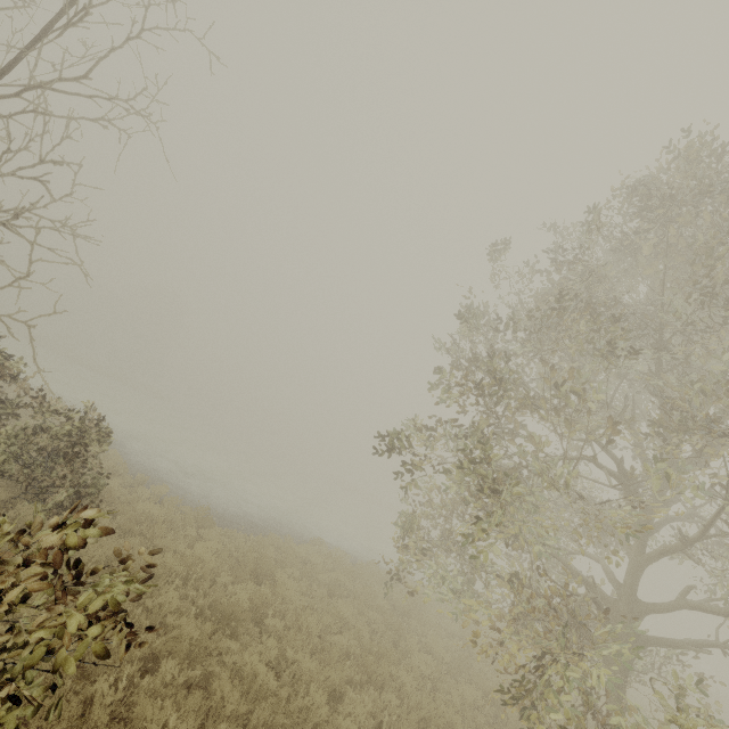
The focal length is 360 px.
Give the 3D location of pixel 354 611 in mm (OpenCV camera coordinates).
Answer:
(-248, 6316, 9336)

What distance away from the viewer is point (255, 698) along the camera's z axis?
5406 millimetres

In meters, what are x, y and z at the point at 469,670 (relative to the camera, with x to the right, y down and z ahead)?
(2.84, 8.25, 9.83)

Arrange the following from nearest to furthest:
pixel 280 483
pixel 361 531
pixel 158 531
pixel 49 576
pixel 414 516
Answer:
pixel 49 576, pixel 158 531, pixel 414 516, pixel 361 531, pixel 280 483

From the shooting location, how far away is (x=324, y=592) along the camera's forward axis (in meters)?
10.3

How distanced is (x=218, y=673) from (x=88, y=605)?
15.5 ft

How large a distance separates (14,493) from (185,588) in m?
3.97

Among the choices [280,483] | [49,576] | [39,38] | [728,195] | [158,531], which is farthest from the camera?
[280,483]

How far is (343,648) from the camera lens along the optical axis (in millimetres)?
7922

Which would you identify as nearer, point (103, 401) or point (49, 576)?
point (49, 576)

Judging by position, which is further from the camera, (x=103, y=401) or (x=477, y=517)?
(x=103, y=401)

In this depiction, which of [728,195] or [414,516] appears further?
[414,516]

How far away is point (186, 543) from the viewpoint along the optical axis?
902 centimetres

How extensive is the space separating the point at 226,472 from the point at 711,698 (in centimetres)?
3044

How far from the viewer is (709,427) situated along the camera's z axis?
5387mm

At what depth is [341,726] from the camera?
5.36 metres

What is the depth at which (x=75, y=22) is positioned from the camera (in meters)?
5.52

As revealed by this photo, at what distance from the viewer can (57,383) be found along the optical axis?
26484 millimetres

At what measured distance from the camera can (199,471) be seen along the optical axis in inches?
800
